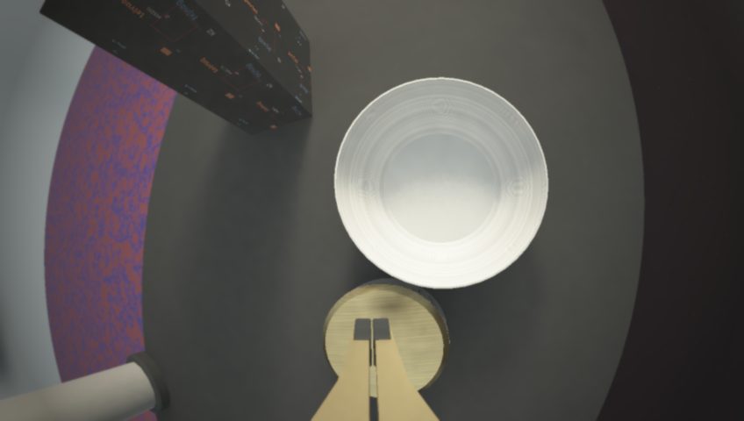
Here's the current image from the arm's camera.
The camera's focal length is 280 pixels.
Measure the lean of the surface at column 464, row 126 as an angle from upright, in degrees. 47
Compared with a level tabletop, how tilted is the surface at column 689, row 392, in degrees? 90
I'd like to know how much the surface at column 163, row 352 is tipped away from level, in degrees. 0
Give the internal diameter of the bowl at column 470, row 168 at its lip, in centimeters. 13.0
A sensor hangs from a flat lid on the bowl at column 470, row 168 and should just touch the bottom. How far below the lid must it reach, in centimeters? 3.7
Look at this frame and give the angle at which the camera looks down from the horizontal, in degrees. 76
